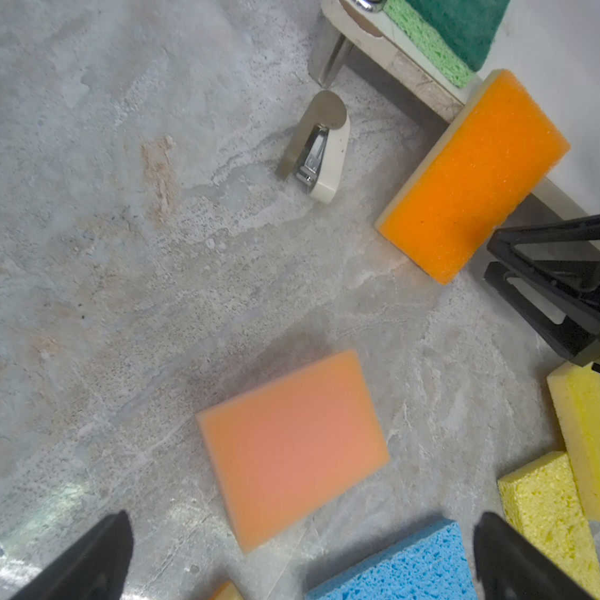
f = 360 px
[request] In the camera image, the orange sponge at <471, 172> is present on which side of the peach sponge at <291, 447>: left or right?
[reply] right
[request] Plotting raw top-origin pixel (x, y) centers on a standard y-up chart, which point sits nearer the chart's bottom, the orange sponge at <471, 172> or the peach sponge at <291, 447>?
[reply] the orange sponge
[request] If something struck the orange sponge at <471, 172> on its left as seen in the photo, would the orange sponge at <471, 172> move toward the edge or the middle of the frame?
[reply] the edge
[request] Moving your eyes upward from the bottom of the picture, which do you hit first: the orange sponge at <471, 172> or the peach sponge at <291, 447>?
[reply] the peach sponge
